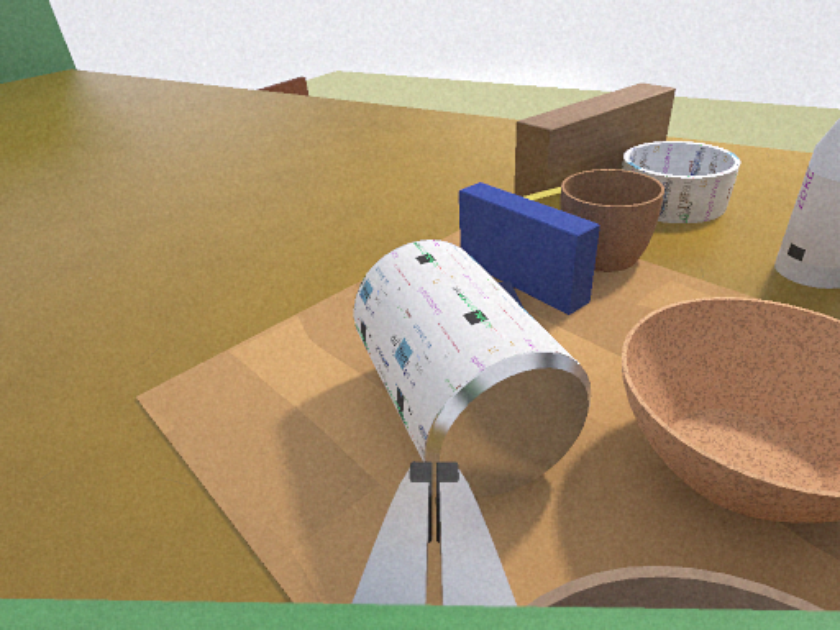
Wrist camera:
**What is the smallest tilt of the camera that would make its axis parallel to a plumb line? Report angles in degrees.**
55 degrees

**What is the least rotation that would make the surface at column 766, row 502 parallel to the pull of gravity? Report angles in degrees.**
21 degrees

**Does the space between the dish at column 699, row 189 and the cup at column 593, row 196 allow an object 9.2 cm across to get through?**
Nope

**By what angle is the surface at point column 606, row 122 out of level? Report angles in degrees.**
89 degrees

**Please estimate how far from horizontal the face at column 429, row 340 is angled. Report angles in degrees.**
35 degrees

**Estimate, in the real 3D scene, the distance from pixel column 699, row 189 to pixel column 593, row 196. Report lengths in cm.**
8.6 cm

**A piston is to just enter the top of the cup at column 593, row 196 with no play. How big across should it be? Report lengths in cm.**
6.2 cm

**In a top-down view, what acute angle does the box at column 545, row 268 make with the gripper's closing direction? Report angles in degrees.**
50 degrees

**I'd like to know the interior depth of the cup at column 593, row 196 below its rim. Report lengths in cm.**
4.8 cm

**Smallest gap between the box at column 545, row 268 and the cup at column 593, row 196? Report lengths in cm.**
2.4 cm

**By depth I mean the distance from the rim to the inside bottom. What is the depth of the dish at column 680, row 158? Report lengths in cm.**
3.4 cm

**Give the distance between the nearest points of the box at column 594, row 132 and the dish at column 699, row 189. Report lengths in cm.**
0.7 cm

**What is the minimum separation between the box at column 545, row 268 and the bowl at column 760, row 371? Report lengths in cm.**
7.0 cm

